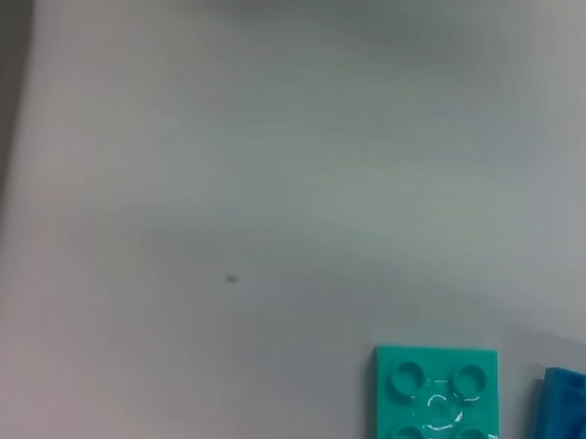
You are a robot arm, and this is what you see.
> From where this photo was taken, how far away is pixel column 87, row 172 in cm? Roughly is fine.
Approx. 21 cm
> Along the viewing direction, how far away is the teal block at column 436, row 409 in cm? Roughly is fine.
Approx. 18 cm
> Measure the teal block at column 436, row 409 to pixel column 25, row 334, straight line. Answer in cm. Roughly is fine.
Approx. 11 cm
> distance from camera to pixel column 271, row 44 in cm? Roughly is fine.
Approx. 22 cm
